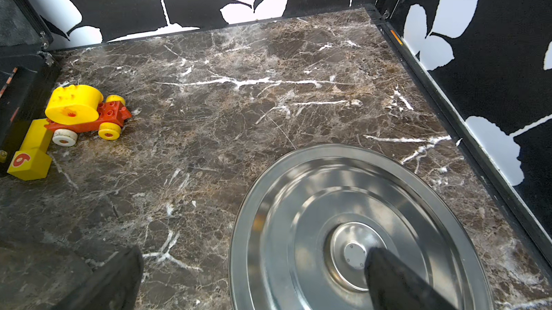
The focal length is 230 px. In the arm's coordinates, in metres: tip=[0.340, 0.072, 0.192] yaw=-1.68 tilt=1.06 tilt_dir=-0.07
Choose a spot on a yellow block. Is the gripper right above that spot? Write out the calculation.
Yellow block: pixel (73, 102)
Spot straight below the gripper: (263, 278)
Gap right in the picture ≈ -0.241 m
Gap up in the picture ≈ 0.178 m
Picture right, in the arm's axes = (cos(yaw), sin(yaw)) = (cos(-1.68), sin(-1.68)) = (-0.109, -0.994)
Picture up, in the arm's axes = (-sin(yaw), cos(yaw)) = (0.994, -0.109)
Move = gap right × picture right + gap up × picture up = -0.241 × (-0.109, -0.994) + 0.178 × (0.994, -0.109) = (0.203, 0.220) m
New position = tip + move = (0.340, 0.072) + (0.203, 0.220) = (0.543, 0.292) m
Length of the move = √(0.203² + 0.220²) = 0.299 m
Lined up (within 0.02 m)? 0.299 ≥ 0.02, so no
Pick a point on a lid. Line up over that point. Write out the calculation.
Lid: pixel (335, 201)
Spot straight below the gripper: (263, 278)
Gap right in the picture ≈ 0.085 m
Gap up in the picture ≈ 0.070 m
Picture right, in the arm's axes = (cos(yaw), sin(yaw)) = (cos(-1.68), sin(-1.68)) = (-0.109, -0.994)
Picture up, in the arm's axes = (-sin(yaw), cos(yaw)) = (0.994, -0.109)
Move = gap right × picture right + gap up × picture up = 0.085 × (-0.109, -0.994) + 0.070 × (0.994, -0.109) = (0.060, -0.092) m
New position = tip + move = (0.340, 0.072) + (0.060, -0.092) = (0.400, -0.020) m
Length of the move = √(0.060² + (-0.092)²) = 0.110 m
Lined up before moving (within 0.02 m)? 0.110 ≥ 0.02, so no
